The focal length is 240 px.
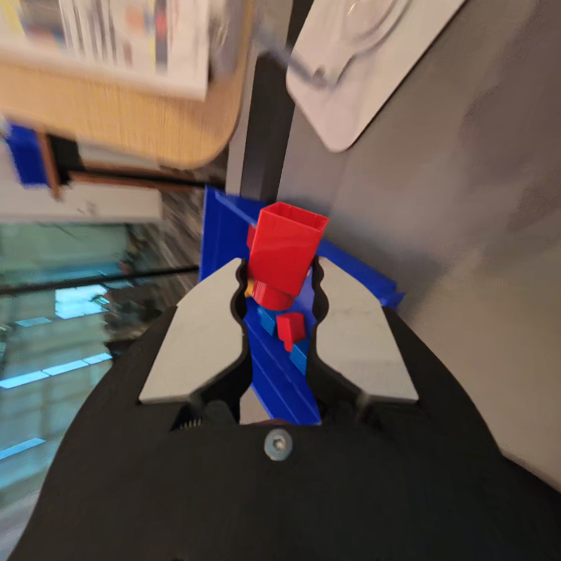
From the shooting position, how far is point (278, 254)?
11.8cm

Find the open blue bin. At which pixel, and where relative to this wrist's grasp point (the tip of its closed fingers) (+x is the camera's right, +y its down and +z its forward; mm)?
[224,230], offset (-95, -74, 260)

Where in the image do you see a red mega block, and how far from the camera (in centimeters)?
(283, 252), 11.7 centimeters

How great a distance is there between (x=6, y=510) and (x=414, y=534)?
5.448 metres

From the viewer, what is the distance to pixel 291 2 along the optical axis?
12.01 inches

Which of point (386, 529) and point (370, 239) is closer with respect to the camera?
point (386, 529)

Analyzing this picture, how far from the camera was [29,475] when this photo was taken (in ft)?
11.217

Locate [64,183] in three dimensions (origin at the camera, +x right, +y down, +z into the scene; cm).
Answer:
(-111.7, -50.4, 121.8)

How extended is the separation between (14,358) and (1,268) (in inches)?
68.31

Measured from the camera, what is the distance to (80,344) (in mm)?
4742

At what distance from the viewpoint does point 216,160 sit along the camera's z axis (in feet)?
6.764

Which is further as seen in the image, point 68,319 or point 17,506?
point 68,319

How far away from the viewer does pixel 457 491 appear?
43 millimetres

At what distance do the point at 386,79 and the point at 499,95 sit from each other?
0.099 metres

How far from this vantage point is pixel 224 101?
163 mm

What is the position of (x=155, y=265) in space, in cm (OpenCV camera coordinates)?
(-243.7, -29.2, 457.1)

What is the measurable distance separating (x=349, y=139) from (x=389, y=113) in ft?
0.147

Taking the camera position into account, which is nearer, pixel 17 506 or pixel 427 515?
pixel 427 515

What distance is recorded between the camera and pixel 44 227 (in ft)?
11.870
